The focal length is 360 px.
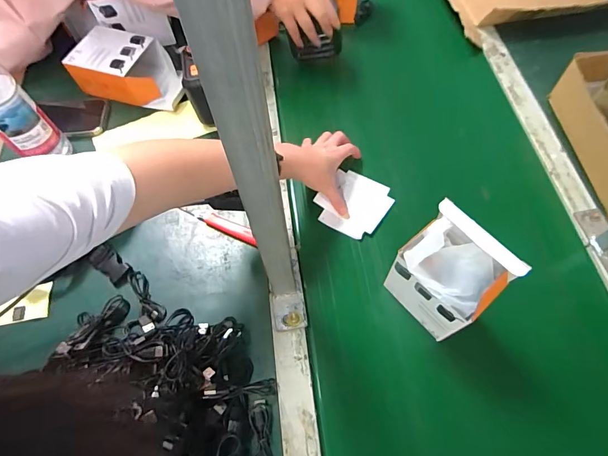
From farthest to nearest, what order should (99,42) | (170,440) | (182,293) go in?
(99,42), (182,293), (170,440)

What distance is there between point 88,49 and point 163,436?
0.58 metres

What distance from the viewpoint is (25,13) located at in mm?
610

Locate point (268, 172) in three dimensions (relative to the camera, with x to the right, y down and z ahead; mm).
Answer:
(-23, -37, 244)

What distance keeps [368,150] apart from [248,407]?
53.5 centimetres

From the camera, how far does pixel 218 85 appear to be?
0.18 m

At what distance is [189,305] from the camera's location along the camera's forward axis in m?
0.47

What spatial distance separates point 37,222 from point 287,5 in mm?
483

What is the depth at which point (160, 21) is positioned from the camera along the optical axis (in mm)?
668

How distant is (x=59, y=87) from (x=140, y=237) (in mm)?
352

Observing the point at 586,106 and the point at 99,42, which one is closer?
the point at 586,106

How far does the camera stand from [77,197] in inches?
9.43

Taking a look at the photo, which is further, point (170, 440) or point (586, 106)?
point (586, 106)

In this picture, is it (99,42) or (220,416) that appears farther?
(99,42)

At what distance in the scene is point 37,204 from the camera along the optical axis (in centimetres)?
21.9

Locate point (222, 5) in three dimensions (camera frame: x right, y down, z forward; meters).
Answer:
(-0.032, -0.088, 0.146)

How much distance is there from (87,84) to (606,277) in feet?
2.70

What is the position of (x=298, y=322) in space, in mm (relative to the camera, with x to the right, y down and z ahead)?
(-6, 118, 452)

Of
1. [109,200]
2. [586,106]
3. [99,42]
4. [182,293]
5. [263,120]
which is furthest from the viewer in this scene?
[99,42]

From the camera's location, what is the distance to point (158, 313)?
465 millimetres

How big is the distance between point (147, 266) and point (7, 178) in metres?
0.28

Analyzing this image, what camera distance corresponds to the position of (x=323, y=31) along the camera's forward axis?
579 millimetres

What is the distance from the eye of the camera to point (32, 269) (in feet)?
0.72
